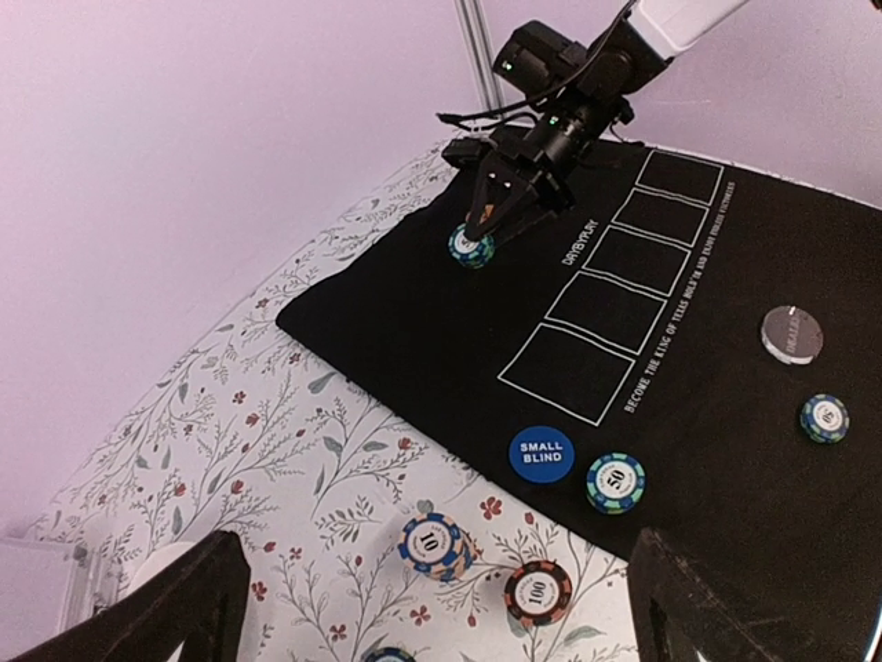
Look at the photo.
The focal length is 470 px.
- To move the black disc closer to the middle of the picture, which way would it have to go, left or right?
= left
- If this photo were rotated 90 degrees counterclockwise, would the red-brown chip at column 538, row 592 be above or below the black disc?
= below
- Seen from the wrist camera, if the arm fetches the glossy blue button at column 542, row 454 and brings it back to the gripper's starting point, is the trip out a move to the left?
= no
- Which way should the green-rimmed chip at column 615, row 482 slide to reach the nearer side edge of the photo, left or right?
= right
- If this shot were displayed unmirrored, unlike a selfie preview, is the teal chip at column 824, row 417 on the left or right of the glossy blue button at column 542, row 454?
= right
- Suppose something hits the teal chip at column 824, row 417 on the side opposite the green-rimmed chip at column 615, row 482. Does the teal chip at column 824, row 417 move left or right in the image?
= left
